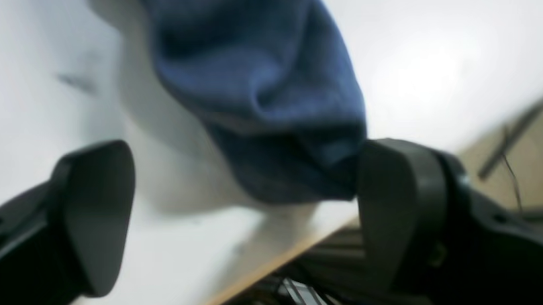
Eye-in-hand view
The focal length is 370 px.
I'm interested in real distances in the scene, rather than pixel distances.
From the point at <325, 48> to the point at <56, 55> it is ninety-eight millimetres.
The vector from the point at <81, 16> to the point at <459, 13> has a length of one hundred sixty-six millimetres.
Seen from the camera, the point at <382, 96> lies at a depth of one hundred sixty-four millimetres.
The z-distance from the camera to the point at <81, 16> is one hundred thirty-seven millimetres.
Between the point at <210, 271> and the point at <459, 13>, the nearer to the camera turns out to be the point at <210, 271>.
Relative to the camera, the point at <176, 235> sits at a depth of one hundred thirty-one millimetres.
